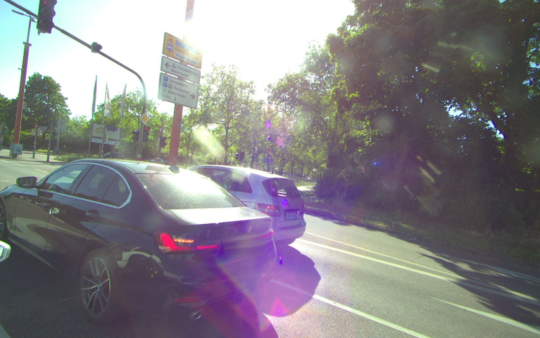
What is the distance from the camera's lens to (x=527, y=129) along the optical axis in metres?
9.19

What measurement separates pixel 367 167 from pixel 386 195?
14.1 ft

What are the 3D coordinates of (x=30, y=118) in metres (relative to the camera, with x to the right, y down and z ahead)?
(-43.45, -10.01, 50.07)

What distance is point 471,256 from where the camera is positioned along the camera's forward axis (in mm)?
8349

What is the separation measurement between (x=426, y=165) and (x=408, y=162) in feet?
9.63

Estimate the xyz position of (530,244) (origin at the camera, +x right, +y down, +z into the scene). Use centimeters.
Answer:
(905, 228, 970)

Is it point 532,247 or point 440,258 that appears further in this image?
point 532,247

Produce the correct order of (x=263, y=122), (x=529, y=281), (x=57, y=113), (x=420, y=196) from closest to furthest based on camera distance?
(x=529, y=281) → (x=420, y=196) → (x=263, y=122) → (x=57, y=113)

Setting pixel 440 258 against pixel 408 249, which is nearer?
pixel 440 258

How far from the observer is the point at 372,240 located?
8.60 meters

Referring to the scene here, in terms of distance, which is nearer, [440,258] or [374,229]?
[440,258]

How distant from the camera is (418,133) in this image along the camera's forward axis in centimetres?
1151

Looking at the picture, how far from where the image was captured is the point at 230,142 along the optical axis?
35603 mm

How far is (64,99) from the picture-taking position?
56987 mm

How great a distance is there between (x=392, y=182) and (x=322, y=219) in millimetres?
5402

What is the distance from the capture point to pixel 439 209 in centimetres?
1205

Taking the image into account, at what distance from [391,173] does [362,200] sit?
2.19 metres

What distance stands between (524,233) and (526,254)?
77.1 inches

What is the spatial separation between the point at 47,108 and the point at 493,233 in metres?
68.2

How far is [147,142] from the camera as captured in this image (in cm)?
1369

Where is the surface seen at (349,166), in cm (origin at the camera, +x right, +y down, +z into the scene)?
(559, -69, 1988)

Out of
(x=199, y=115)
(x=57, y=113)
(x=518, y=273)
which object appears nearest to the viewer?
(x=518, y=273)

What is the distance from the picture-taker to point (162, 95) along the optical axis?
1249 cm
